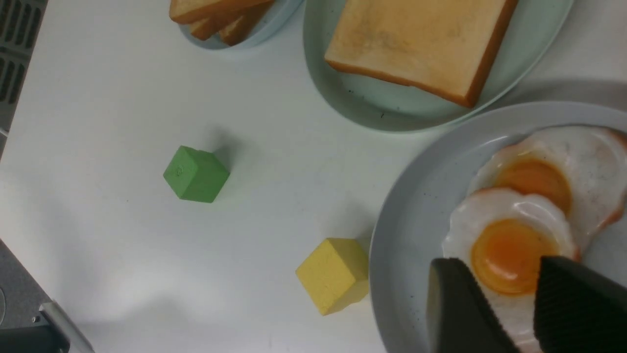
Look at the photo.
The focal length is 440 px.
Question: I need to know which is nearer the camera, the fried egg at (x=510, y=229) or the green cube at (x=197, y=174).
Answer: fried egg

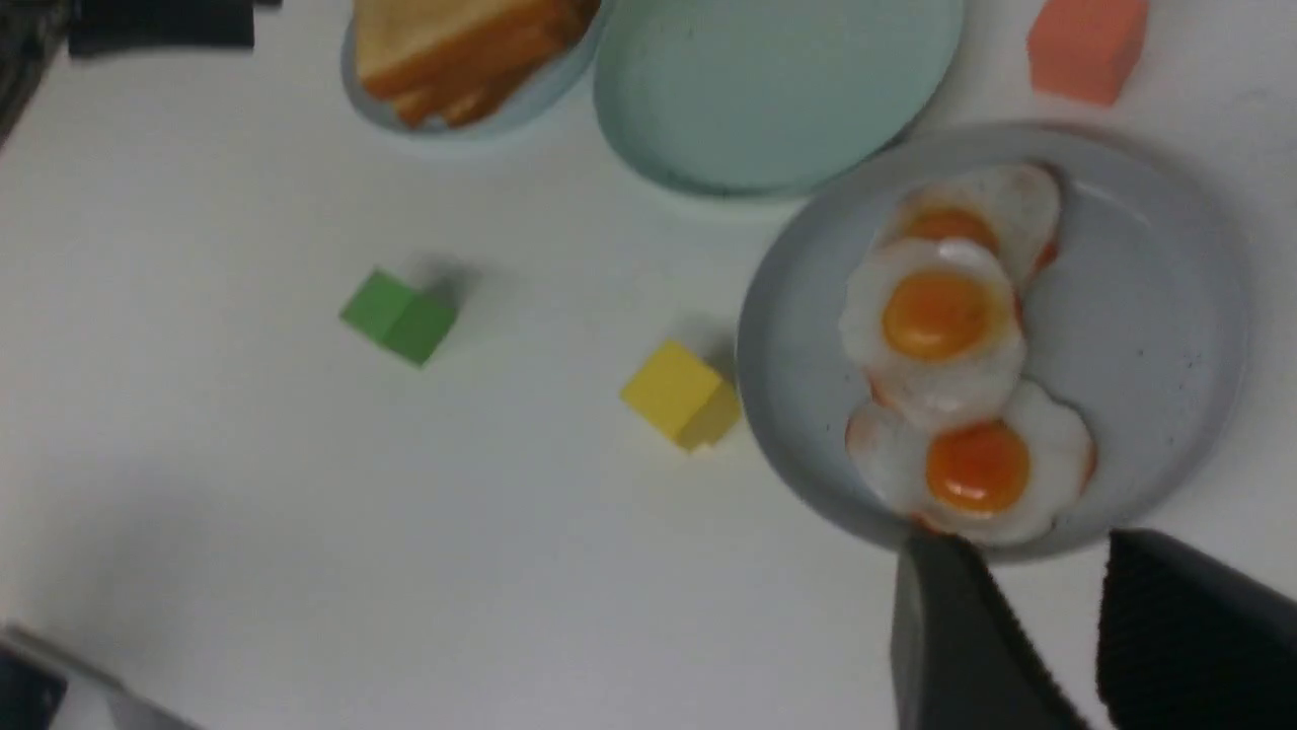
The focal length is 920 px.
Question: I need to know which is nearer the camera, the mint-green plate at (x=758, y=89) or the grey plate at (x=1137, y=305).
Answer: grey plate

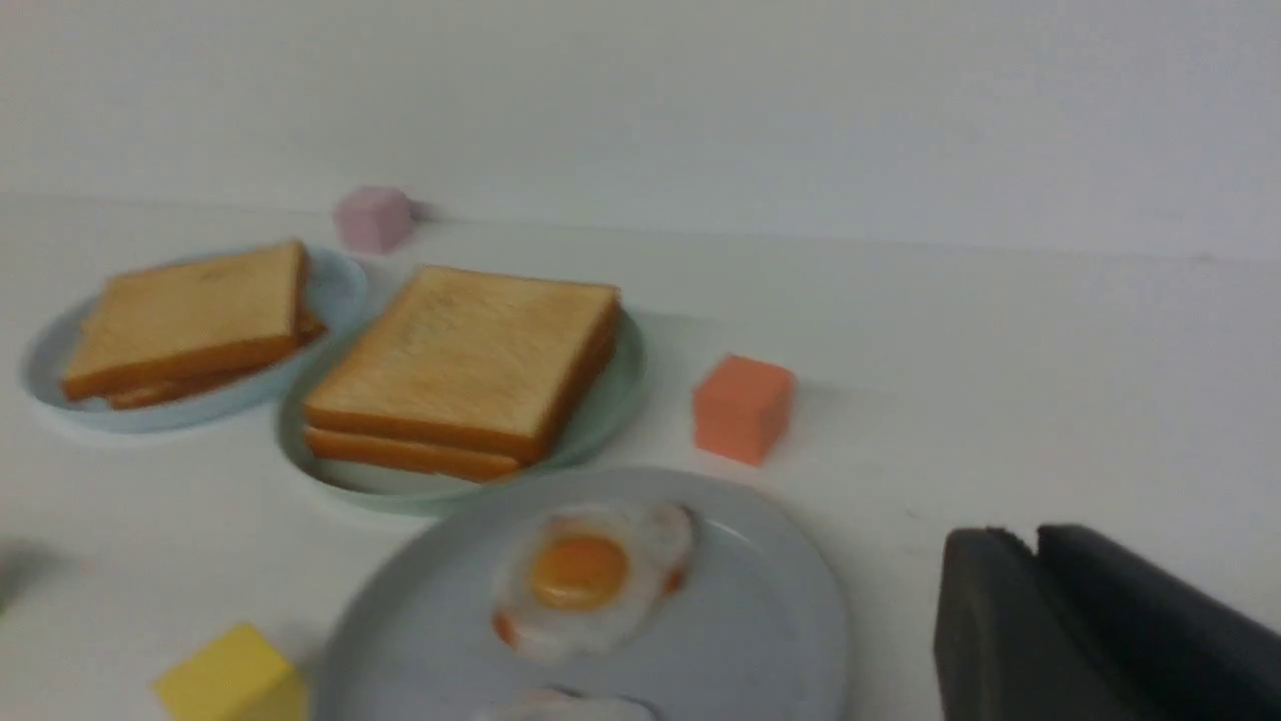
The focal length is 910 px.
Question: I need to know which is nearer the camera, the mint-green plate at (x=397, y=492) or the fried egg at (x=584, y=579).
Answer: fried egg

